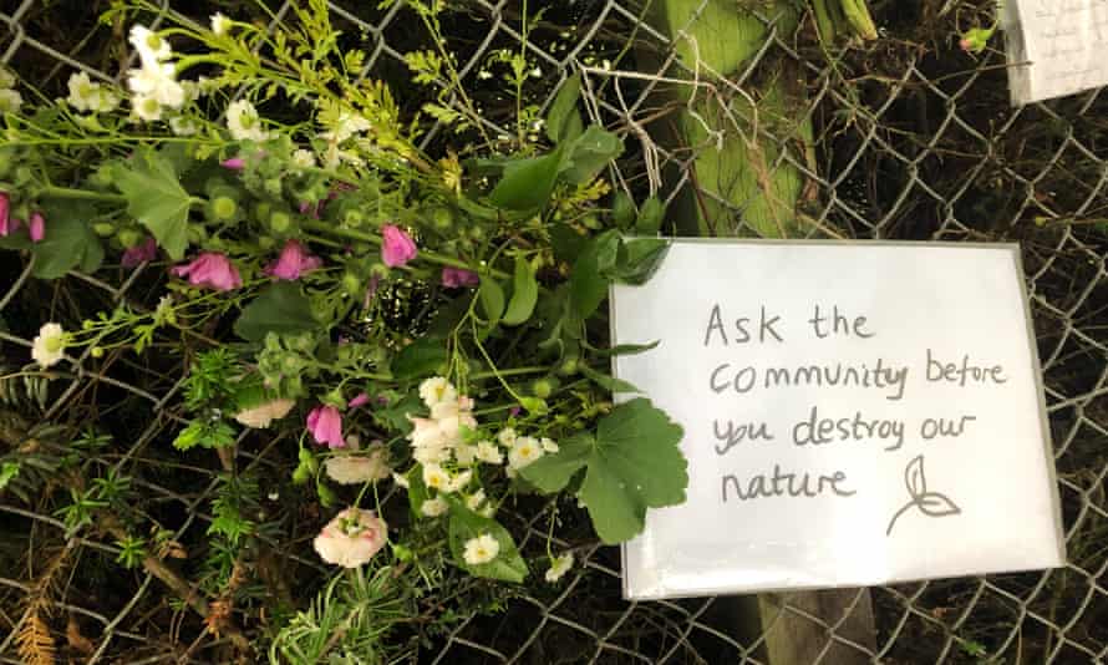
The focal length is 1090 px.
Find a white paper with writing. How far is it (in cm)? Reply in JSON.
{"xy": [873, 397], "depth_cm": 81.8}
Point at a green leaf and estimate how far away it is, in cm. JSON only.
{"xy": [620, 468], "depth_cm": 69.8}
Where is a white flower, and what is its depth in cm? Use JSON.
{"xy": [351, 538], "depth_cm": 68.6}
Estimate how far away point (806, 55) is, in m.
0.86
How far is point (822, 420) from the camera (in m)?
0.80
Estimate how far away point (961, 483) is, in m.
0.83
